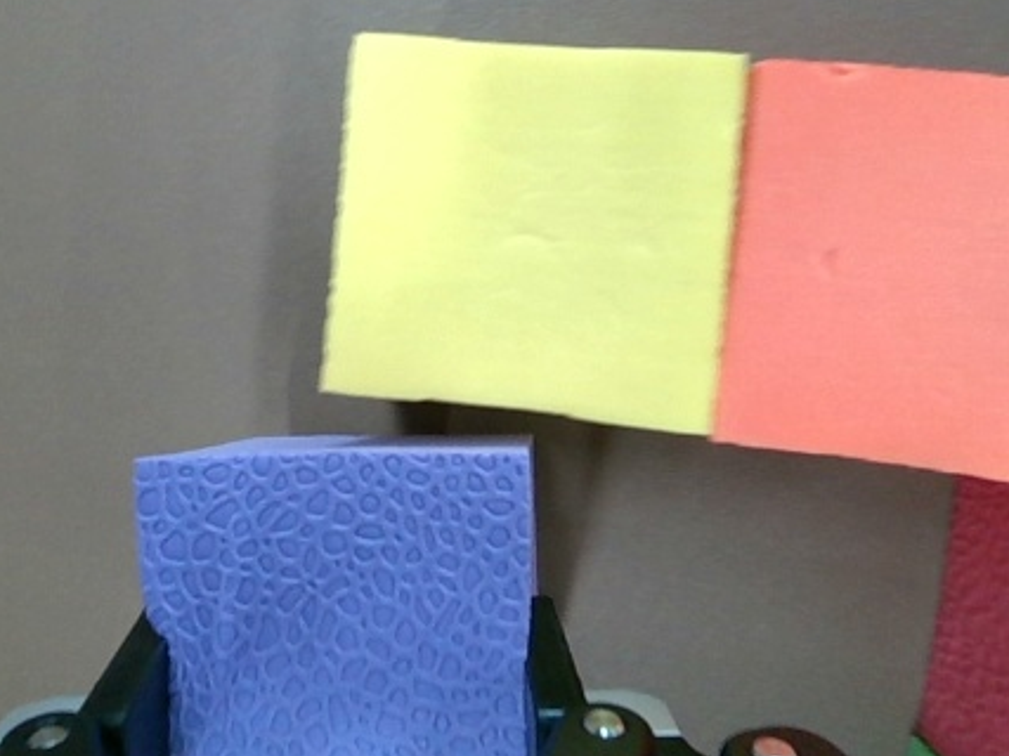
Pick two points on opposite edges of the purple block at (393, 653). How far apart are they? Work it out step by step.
Actual span ≈ 5.1 cm
Endpoints: (171, 653), (523, 653)
Span in pixels = 523 − 171 = 352 px
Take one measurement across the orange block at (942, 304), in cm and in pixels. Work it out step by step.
Actual span ≈ 5.9 cm
Endpoints: (925, 466), (967, 73)
Span in pixels = √((967 − 925)² + (466 − 73)²) = 395 px
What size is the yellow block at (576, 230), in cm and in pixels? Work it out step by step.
Actual span ≈ 6.1 cm
Endpoints: (339, 208), (727, 245)
Span in pixels = √((727 − 339)² + (245 − 208)²) = 390 px
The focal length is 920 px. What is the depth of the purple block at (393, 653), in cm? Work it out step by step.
Depth = focal length × actual span / span in pixels = 920 × 5.1 / 352 = 13.3 cm
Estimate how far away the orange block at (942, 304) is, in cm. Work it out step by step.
Depth = focal length × actual span / span in pixels = 920 × 5.9 / 395 = 13.7 cm
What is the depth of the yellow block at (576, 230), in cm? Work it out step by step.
Depth = focal length × actual span / span in pixels = 920 × 6.1 / 390 = 14.4 cm
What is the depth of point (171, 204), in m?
0.219
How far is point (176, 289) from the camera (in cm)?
21.9
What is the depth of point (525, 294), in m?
0.145
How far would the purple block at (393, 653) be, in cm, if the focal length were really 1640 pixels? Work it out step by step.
Depth = focal length × actual span / span in pixels = 1640 × 5.1 / 352 = 23.8 cm
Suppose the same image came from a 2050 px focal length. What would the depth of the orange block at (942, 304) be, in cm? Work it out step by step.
Depth = focal length × actual span / span in pixels = 2050 × 5.9 / 395 = 30.6 cm
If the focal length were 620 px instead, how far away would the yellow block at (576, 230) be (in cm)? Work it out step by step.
Depth = focal length × actual span / span in pixels = 620 × 6.1 / 390 = 9.7 cm
